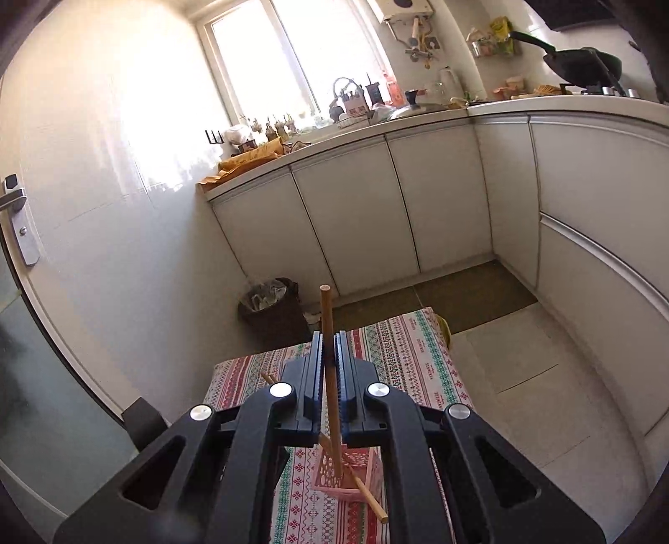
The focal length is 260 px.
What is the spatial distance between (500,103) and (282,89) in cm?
129.9

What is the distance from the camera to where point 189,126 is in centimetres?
92.7

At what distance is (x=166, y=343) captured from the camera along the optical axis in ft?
1.962

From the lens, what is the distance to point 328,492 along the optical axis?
0.782 feet

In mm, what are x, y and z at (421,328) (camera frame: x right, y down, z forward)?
(205, 115, 540)

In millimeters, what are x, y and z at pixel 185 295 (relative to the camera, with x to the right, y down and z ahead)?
(-465, 59, 742)

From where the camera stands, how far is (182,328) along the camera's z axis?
0.684 m

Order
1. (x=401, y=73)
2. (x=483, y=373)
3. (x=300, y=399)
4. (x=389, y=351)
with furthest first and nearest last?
(x=401, y=73)
(x=483, y=373)
(x=389, y=351)
(x=300, y=399)

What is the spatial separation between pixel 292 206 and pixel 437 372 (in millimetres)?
823

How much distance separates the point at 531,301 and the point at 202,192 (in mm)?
1450

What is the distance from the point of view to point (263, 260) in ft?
3.726

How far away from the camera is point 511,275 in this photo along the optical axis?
98.0cm

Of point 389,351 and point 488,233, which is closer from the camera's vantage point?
point 389,351

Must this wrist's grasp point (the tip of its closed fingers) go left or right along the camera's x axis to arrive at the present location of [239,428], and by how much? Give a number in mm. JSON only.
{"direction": "left", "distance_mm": 26}

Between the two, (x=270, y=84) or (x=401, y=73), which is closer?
(x=401, y=73)

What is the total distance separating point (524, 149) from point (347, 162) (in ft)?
2.137

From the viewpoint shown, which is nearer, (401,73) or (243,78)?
(401,73)

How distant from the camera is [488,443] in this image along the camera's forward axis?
0.050 metres

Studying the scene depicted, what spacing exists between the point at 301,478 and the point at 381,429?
40.3 cm

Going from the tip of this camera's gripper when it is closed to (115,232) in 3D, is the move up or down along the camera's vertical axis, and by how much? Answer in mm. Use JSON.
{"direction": "up", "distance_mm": 156}

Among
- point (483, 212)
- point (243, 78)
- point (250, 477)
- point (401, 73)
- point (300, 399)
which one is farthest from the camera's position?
point (243, 78)

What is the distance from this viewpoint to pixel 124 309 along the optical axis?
0.488 meters

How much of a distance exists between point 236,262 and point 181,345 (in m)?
0.543

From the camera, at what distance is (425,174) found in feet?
3.030

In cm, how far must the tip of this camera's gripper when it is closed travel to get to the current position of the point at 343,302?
111.4

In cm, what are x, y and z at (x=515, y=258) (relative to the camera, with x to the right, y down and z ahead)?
(76.7, -7.7, 86.0)

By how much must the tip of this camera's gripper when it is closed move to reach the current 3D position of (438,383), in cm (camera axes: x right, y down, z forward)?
(19.8, 15.8, 28.1)
